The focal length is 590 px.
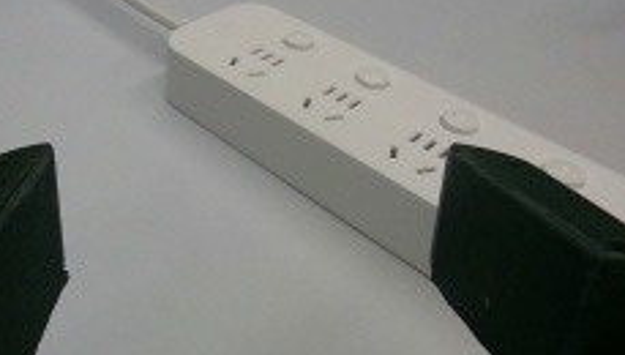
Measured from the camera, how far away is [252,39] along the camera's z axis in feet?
0.925

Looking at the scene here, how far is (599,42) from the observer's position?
0.400 meters

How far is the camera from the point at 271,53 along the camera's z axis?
274mm

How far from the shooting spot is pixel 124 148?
255 mm

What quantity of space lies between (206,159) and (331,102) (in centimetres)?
5.9

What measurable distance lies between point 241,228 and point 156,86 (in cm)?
10.7

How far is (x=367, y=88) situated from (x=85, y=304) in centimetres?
14.7

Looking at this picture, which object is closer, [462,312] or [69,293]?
[462,312]

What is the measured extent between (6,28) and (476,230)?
0.310m

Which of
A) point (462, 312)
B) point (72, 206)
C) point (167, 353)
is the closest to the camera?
point (462, 312)

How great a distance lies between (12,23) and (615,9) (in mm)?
392

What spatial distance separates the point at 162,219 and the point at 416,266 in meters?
0.097

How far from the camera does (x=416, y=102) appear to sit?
0.260 metres

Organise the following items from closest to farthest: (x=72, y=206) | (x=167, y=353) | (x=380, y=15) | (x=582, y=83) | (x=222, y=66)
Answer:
1. (x=167, y=353)
2. (x=72, y=206)
3. (x=222, y=66)
4. (x=582, y=83)
5. (x=380, y=15)

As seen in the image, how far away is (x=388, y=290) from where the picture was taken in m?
0.218

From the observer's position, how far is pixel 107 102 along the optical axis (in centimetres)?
28.0

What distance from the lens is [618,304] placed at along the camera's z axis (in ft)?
0.271

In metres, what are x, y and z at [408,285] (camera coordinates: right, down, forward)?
(0.034, 0.039, 0.222)

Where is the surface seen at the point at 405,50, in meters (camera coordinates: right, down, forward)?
(0.051, -0.073, 0.361)

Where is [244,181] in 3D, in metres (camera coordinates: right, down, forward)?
(-0.030, 0.002, 0.252)

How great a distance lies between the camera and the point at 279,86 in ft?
0.834

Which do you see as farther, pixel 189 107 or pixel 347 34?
pixel 347 34
